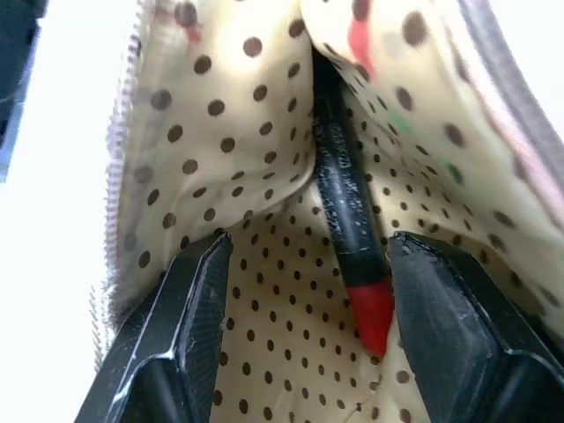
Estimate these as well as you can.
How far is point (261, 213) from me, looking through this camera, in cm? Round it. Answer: 12 cm
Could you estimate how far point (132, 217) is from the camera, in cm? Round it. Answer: 6 cm
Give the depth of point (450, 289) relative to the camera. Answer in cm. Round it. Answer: 7 cm
